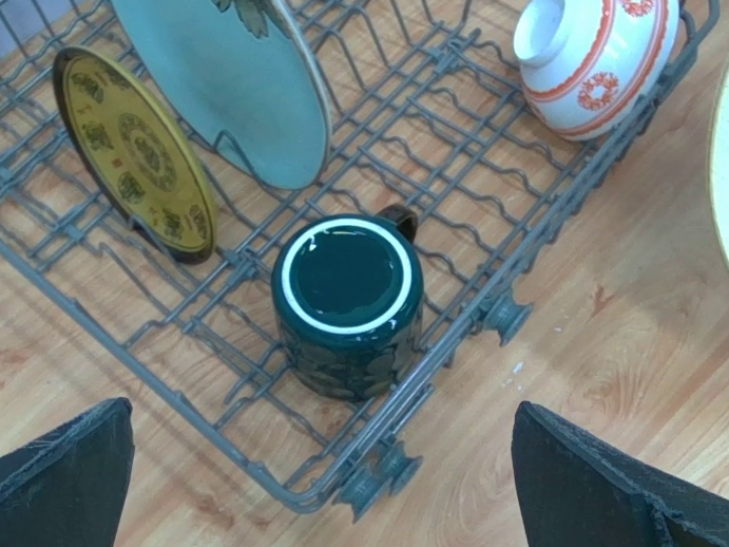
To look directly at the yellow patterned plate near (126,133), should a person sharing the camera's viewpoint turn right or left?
Left.

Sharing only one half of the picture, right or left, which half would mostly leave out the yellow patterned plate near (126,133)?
Right.

